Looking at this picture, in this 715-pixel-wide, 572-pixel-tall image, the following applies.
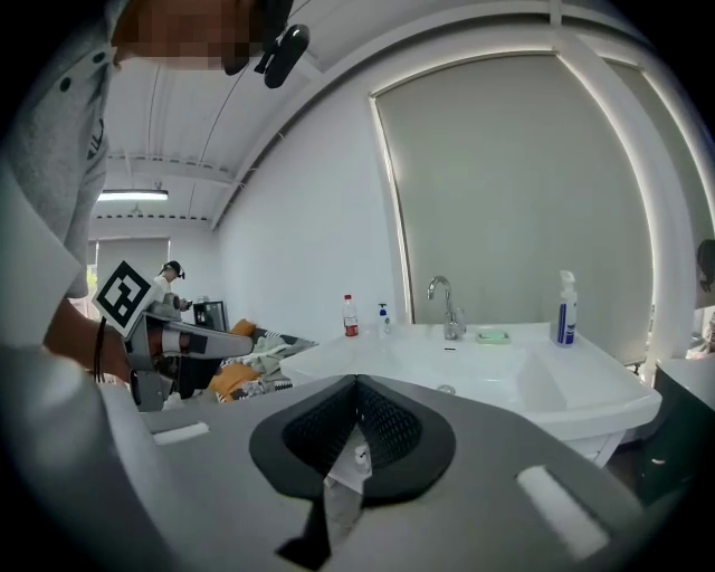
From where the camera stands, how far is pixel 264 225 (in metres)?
1.536

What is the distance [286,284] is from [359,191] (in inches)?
36.20

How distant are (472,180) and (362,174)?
594mm

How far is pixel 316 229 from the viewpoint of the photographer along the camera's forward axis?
1089mm

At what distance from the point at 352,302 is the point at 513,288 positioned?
2.550ft

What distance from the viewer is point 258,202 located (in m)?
1.616

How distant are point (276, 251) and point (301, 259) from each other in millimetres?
389

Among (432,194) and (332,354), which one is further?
(432,194)

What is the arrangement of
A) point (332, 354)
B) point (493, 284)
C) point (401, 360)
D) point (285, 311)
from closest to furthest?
point (401, 360), point (332, 354), point (493, 284), point (285, 311)

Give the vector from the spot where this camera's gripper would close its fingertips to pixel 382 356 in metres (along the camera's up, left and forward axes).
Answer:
(-0.181, -0.088, 0.445)

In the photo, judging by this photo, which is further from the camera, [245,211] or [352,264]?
[245,211]

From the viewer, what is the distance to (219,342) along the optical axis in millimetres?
147

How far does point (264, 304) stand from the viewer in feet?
5.364

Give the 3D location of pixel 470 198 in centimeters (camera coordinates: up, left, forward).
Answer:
(45.7, -56.4, 69.9)

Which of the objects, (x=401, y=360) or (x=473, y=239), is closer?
(x=401, y=360)

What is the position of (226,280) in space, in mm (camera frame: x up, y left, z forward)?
(138, 2336, 2521)

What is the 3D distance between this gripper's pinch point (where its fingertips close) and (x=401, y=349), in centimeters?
55.4

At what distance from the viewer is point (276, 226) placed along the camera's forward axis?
4.562 ft

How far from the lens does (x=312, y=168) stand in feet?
3.559

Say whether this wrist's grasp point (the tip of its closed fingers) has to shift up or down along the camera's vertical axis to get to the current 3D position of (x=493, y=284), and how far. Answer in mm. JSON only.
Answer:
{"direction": "up", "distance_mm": 75}

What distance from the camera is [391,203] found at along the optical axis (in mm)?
874

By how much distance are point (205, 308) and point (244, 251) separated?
5.670ft

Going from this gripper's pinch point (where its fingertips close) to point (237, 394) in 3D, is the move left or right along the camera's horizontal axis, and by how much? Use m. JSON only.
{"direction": "left", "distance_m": 0.614}

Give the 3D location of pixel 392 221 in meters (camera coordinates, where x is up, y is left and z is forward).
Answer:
(0.363, -0.182, 0.866)

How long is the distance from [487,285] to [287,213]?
1.483 metres

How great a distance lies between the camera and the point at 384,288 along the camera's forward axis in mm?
844

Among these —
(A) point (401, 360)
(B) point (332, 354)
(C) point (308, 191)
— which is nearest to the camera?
(A) point (401, 360)
